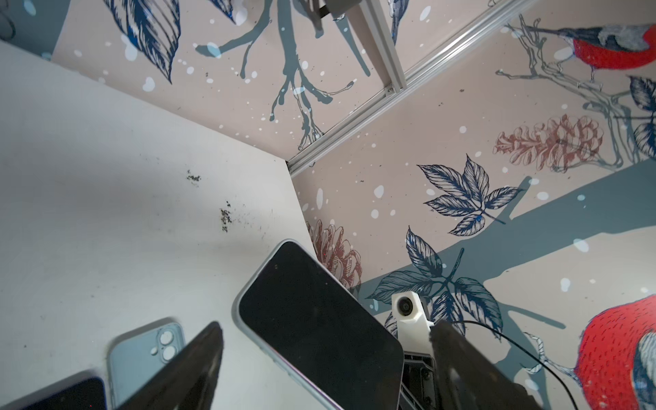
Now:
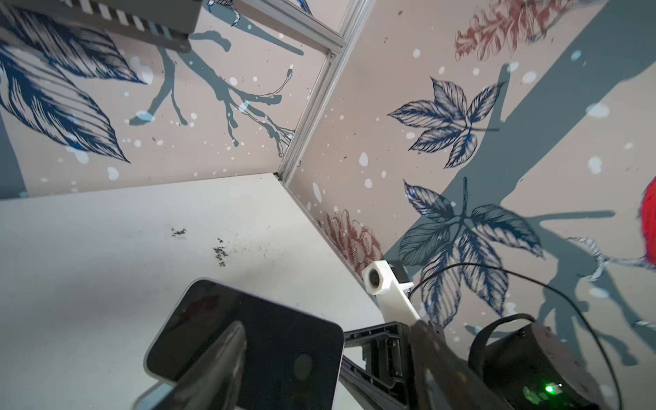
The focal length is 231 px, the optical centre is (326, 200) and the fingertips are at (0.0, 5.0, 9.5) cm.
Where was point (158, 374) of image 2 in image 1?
[245, 324]
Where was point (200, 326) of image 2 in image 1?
[289, 289]
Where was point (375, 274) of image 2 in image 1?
[406, 303]
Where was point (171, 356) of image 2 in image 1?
[258, 308]
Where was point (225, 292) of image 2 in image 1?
[313, 266]
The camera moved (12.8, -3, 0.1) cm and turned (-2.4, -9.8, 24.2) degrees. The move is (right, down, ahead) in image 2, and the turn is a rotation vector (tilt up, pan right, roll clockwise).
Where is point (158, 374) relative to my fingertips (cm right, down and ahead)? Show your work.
In image 1: (245, 324)
Lens distortion: small
With the camera's turn undone = (245, 324) rotated by (2.4, 9.8, -24.2) degrees = (340, 322)
Shift in x = 340 - 158 = 182 px
Pixels from centre = 340 - 326 = 14 px
Depth = (focal length · move right - pixels from centre · move ahead) / shift = (231 · 12.8 - 14 · 0.1) / 182 = (2956.8 - 1.4) / 182 = 2955.4 / 182 = 16.2 cm
Right of the camera ≈ -11.8 cm
Down from the camera ≈ 11.5 cm
From the fingertips = (right, down, depth) - fingertips = (-11.8, 11.5, 16.2) - (0.0, 5.0, 9.5) = (-11.8, 6.5, 6.7) cm
Between the fingers? no
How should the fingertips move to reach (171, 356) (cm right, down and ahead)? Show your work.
In image 1: (258, 308)
Lens distortion: small
With the camera's turn undone = (258, 308) rotated by (2.4, 9.8, -24.2) degrees = (345, 304)
Shift in x = 345 - 171 = 174 px
Pixels from centre = 345 - 326 = 19 px
Depth = (focal length · move right - pixels from centre · move ahead) / shift = (231 · 12.8 - 19 · 0.1) / 174 = (2956.8 - 1.9) / 174 = 2954.9 / 174 = 17.0 cm
Right of the camera ≈ -11.5 cm
Down from the camera ≈ 10.8 cm
From the fingertips = (right, down, depth) - fingertips = (-11.5, 10.8, 17.0) - (0.0, 5.0, 9.5) = (-11.5, 5.8, 7.5) cm
Between the fingers? no
